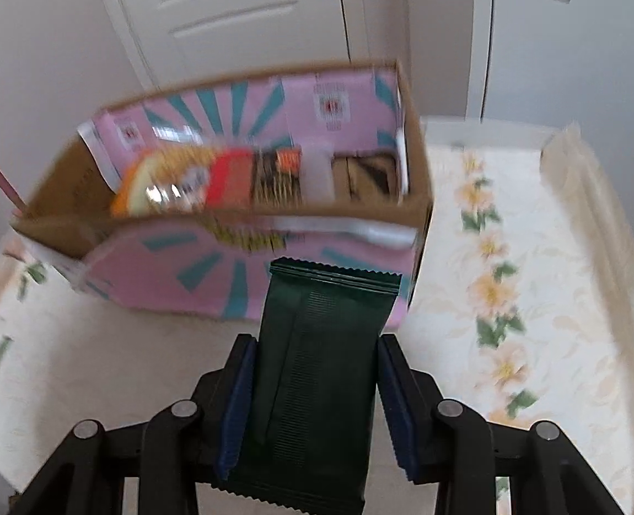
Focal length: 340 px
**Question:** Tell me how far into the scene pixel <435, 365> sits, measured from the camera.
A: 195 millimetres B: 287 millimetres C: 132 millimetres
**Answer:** A

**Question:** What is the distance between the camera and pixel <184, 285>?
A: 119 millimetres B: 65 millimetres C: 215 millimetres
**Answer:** C

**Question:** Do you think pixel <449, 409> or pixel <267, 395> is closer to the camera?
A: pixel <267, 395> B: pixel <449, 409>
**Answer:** B

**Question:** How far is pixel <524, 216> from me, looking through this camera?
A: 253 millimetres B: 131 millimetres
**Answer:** A

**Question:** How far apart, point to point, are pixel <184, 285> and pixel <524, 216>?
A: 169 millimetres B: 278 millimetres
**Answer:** B

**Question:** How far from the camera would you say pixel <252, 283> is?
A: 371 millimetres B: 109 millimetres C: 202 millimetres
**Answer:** C

